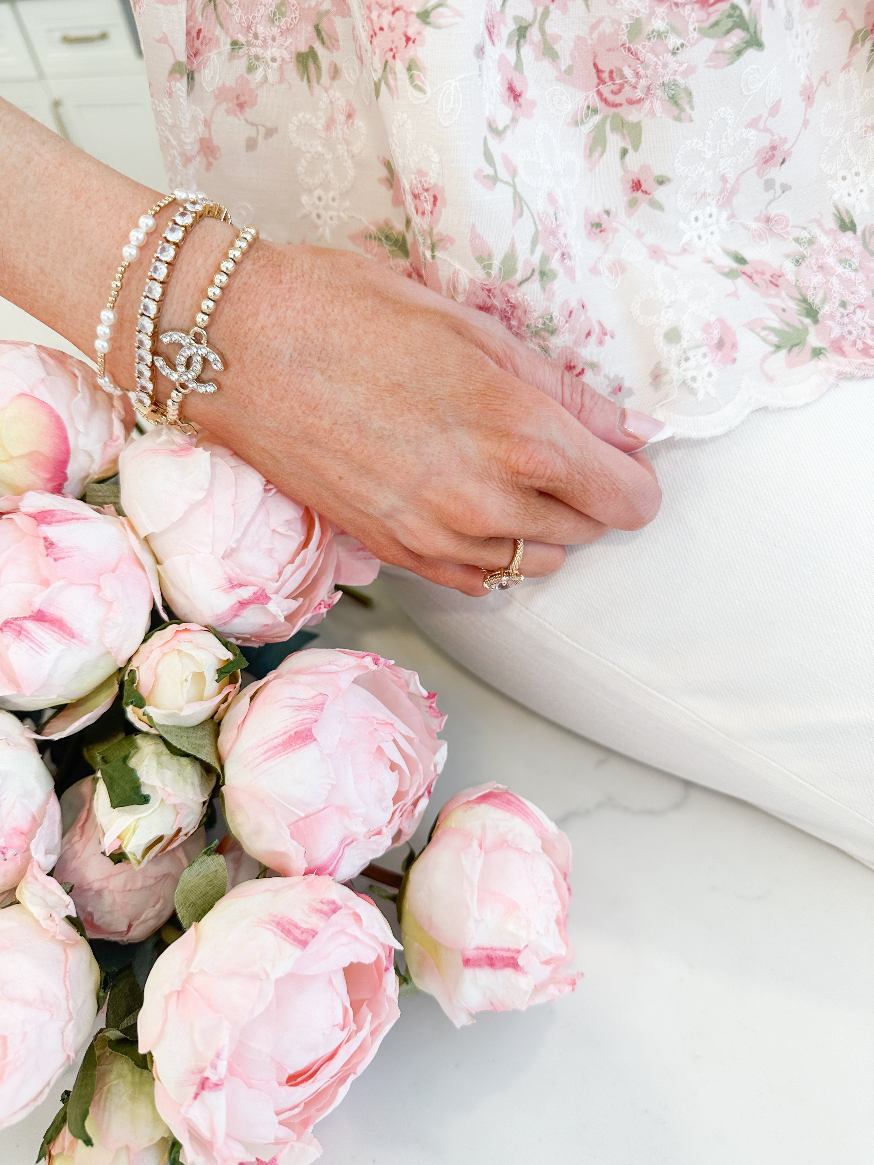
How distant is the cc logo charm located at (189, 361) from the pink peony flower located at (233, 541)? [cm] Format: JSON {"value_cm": 5.8}
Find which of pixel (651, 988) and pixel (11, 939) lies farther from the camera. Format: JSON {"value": "pixel (651, 988)"}
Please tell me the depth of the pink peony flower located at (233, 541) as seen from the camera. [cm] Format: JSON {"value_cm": 26.0}
